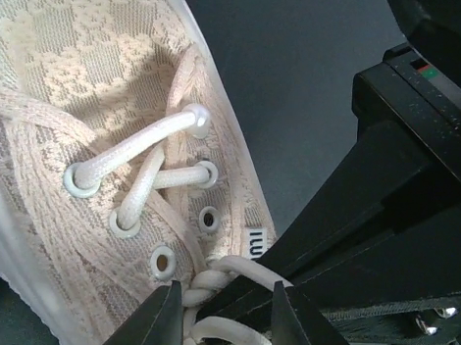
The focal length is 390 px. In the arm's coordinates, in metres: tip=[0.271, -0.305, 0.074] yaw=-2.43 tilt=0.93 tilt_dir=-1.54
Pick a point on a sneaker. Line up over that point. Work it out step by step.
Sneaker: at (78, 143)
Going straight down, the gripper lands at: (114, 290)
Error right in the picture ≈ -0.035 m
Error up in the picture ≈ 0.039 m
Picture right, in the arm's axes = (cos(yaw), sin(yaw)) = (cos(-2.43), sin(-2.43)) = (-0.757, -0.653)
Picture up, in the arm's axes = (-sin(yaw), cos(yaw)) = (0.653, -0.757)
Move = error right · picture right + error up · picture up = -0.035 · (-0.757, -0.653) + 0.039 · (0.653, -0.757) = (0.052, -0.007) m
New position = tip + move = (0.271, -0.305) + (0.052, -0.007) = (0.323, -0.312) m
Distance to move = √(0.052² + (-0.007)²) = 0.052 m
Lined up before moving (within 0.02 m)? 0.052 ≥ 0.02, so no
